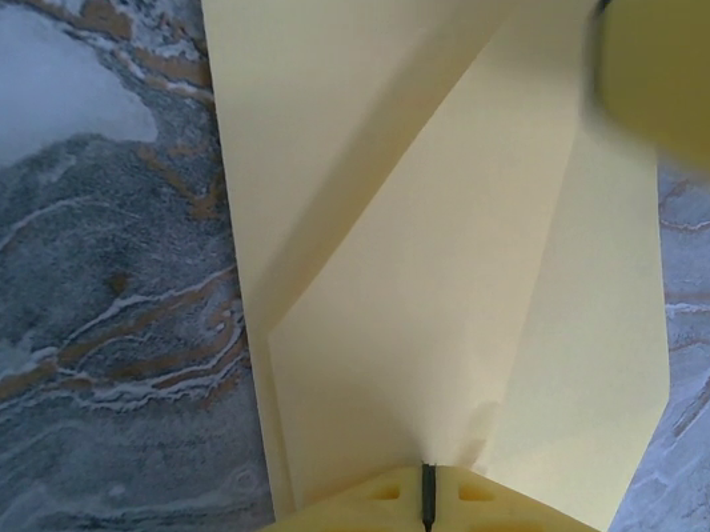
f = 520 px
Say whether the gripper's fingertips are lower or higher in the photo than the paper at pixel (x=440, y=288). lower
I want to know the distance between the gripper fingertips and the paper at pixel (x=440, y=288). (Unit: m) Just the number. 0.04
